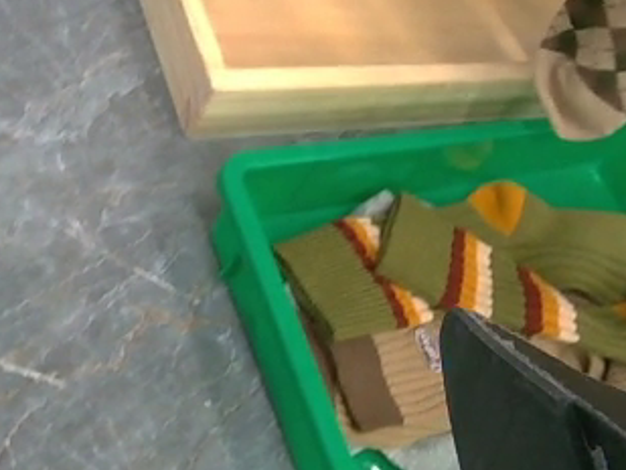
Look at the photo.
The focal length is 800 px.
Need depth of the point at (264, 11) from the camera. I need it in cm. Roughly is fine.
57 centimetres

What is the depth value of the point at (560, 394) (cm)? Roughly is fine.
10 centimetres

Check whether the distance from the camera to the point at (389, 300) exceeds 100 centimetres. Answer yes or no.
No

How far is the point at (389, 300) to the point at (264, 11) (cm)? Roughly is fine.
24 centimetres

